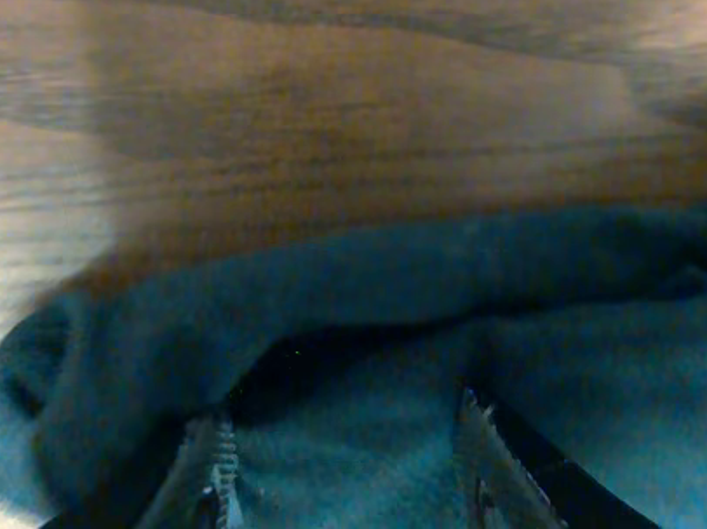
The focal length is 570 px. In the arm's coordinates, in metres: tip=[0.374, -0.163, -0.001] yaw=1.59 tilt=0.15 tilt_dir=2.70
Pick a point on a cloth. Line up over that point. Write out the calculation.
Cloth: pixel (680, 331)
Spot straight below the gripper: (340, 416)
Offset right in the picture ~ 0.053 m
Offset up in the picture ~ 0.017 m
Picture right, in the arm's axes = (cos(yaw), sin(yaw)) = (cos(1.59), sin(1.59)) = (-0.019, 1.000)
Picture up, in the arm's axes = (-sin(yaw), cos(yaw)) = (-1.000, -0.019)
Move = offset right * picture right + offset up * picture up = 0.053 * (-0.019, 1.000) + 0.017 * (-1.000, -0.019) = (-0.018, 0.053) m
Goal = tip + move = (0.374, -0.163) + (-0.018, 0.053) = (0.356, -0.110) m
Length of the move = sqrt((-0.018)**2 + 0.053**2) = 0.056 m
Already lined up (within 0.02 m)? 0.056 >= 0.02, so no
